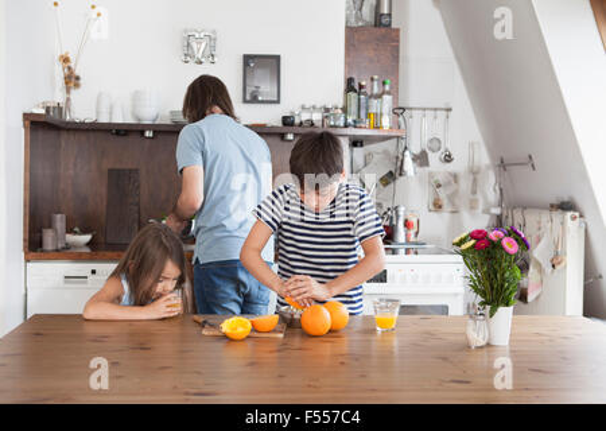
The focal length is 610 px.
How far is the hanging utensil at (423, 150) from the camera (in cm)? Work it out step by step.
Opposite edges: (421, 115), (425, 167)
Physical size ~ 35.4 cm
Apparent size = sqrt((425 - 421)**2 + (167 - 115)**2) = 52 px
Depth = focal length * physical size / apparent size = 610 * 35.4 / 52 = 415.3 cm
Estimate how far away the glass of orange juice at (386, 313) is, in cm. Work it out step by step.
Opposite edges: (386, 298), (386, 330)
Physical size ~ 8.4 cm
Apparent size = 330 - 298 = 32 px
Depth = focal length * physical size / apparent size = 610 * 8.4 / 32 = 160.1 cm
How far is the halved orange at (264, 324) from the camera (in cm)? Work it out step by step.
Opposite edges: (251, 325), (279, 321)
Physical size ~ 7.1 cm
Apparent size = sqrt((279 - 251)**2 + (325 - 321)**2) = 28 px
Depth = focal length * physical size / apparent size = 610 * 7.1 / 28 = 154.7 cm
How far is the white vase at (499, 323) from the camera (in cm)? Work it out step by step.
Opposite edges: (501, 306), (498, 346)
Physical size ~ 9.5 cm
Apparent size = sqrt((501 - 498)**2 + (346 - 306)**2) = 40 px
Depth = focal length * physical size / apparent size = 610 * 9.5 / 40 = 144.9 cm
